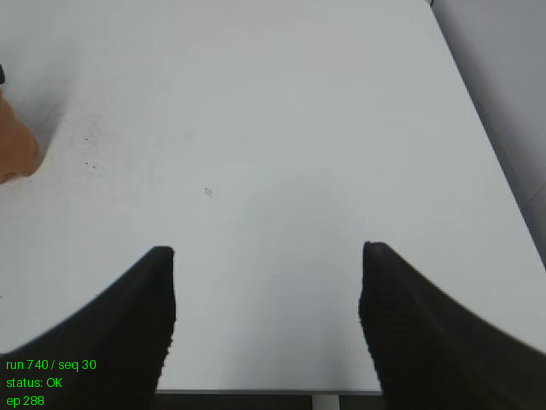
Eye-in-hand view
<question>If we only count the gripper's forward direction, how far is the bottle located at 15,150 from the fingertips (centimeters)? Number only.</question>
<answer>28.9</answer>
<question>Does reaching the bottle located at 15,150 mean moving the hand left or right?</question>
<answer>left</answer>
